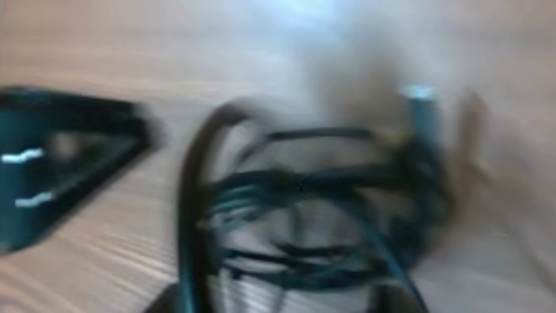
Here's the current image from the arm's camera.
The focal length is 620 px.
what's the gap in depth from the spot at pixel x=488, y=238 to the spot at pixel x=120, y=78
[1] 10.4 centimeters
[2] 5.8 centimeters
[3] 18.6 centimeters
[4] 3.2 centimeters
3

Would the spot at pixel x=289, y=44 be farther from the viewpoint than the spot at pixel x=103, y=2?
[1] No
[2] Yes
1

Quick one: depth of the spot at pixel x=266, y=308?
[1] 44.9 centimeters
[2] 22.3 centimeters
[3] 31.6 centimeters
[4] 63.6 centimeters
1

How far away does the spot at pixel x=12, y=192 sit from the point where this was shot?
[1] 15.9 centimeters
[2] 45.5 centimeters
[3] 26.9 centimeters
3

If I drew a straight line from the spot at pixel x=289, y=44 to the spot at pixel x=103, y=2, how long would it be?
[1] 21.4 centimeters
[2] 14.2 centimeters
[3] 32.3 centimeters
1

So how far away from us is the spot at pixel x=185, y=135 in this picture?
[1] 104.6 centimeters
[2] 49.0 centimeters
2

